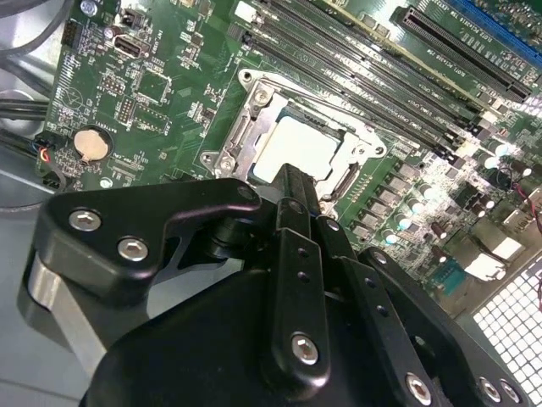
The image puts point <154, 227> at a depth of 7.9 centimetres.
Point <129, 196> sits 8.4 centimetres from the camera.
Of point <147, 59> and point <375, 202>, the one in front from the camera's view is point <147, 59>.
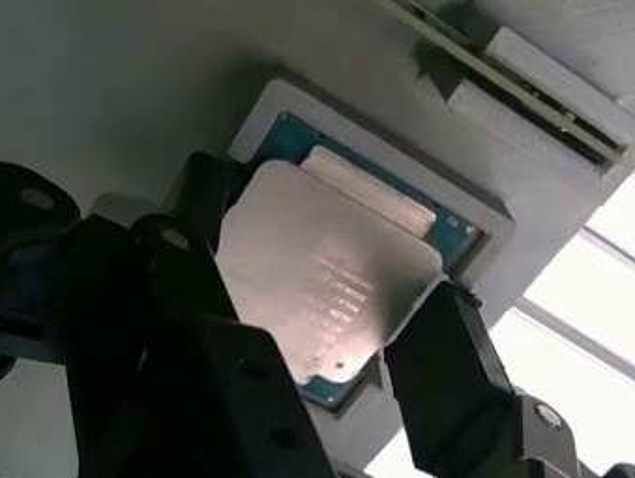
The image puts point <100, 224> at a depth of 11.6 centimetres.
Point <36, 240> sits 9.7 centimetres from the camera.
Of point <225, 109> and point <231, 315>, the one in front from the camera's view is point <231, 315>.
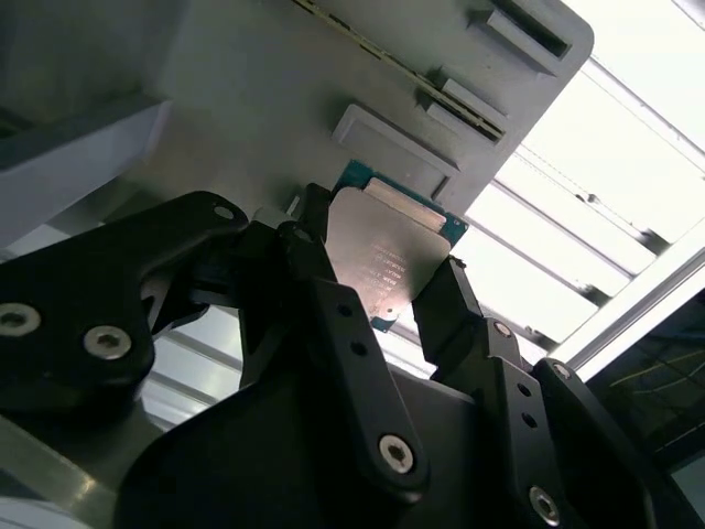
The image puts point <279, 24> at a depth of 17.5 centimetres.
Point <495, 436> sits 7.8 centimetres from the camera.
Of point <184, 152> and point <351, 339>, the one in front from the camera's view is point <351, 339>.
